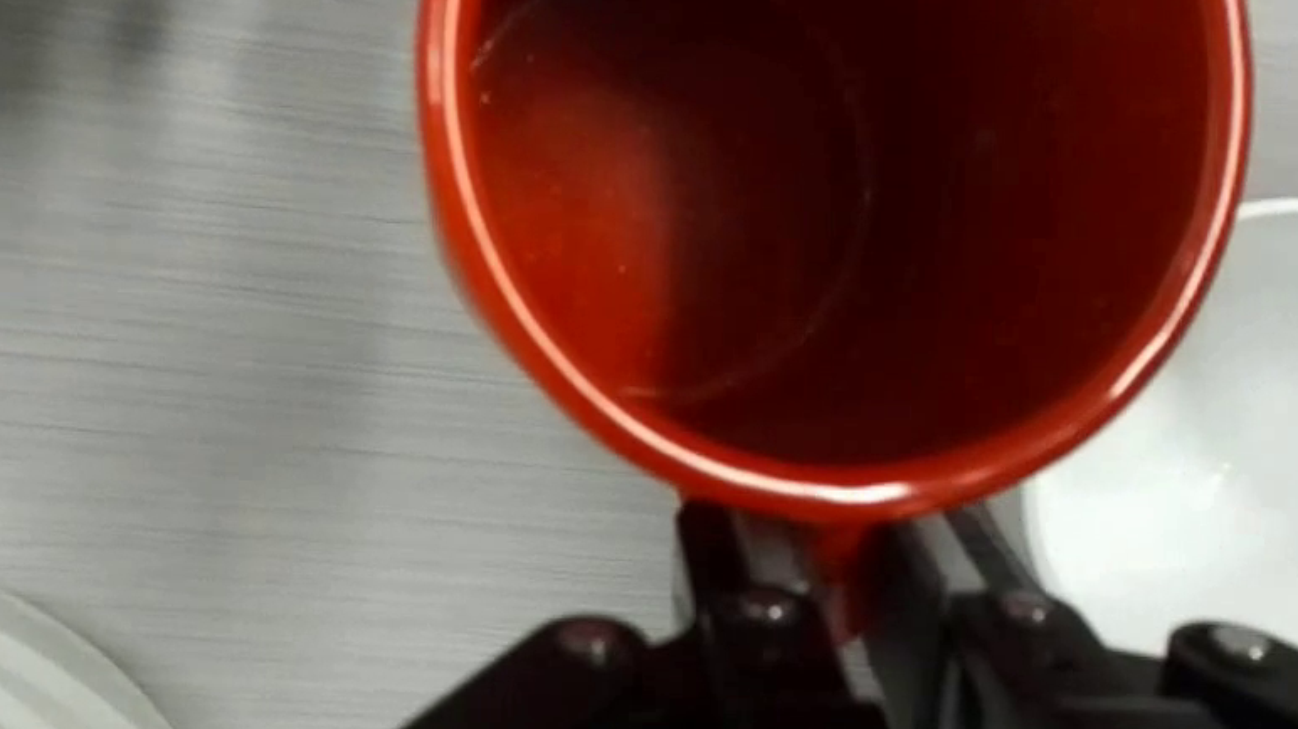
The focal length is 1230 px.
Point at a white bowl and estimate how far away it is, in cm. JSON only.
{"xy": [1256, 508], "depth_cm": 35.8}
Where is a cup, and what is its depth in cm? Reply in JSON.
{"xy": [831, 66], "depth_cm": 20.6}
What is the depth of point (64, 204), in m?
0.329
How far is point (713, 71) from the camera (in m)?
0.206
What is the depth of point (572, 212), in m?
0.206
